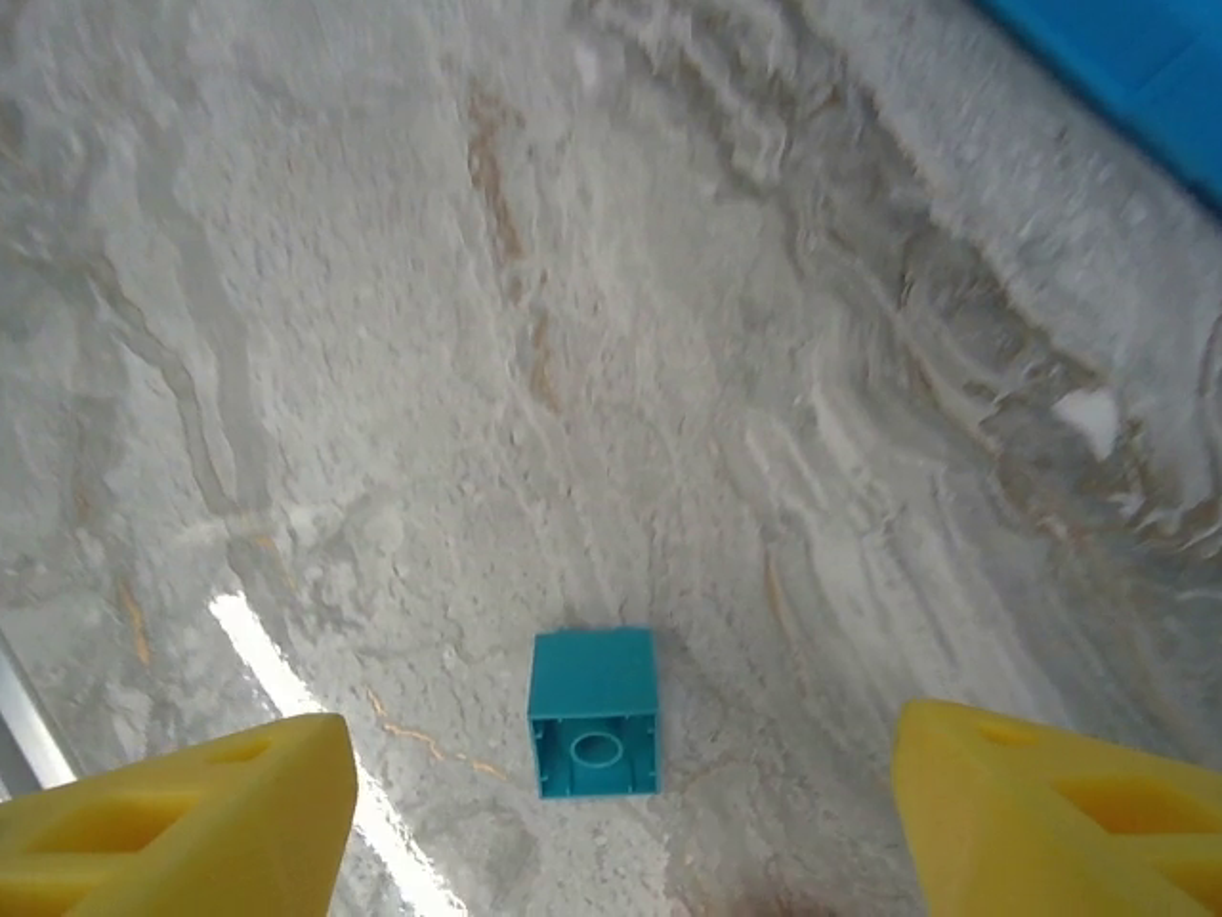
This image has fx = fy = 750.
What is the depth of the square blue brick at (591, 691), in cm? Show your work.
True span ≈ 4.1 cm
Edge pixels: (589, 631), (597, 795)
Apparent span = √((597 - 589)² + (795 - 631)²) = 164 px
Depth = focal length × true span / apparent span = 750 × 4.1 / 164 = 18.7 cm
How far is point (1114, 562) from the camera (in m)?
0.214
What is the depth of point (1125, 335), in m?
0.231
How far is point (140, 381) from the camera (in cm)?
23.2
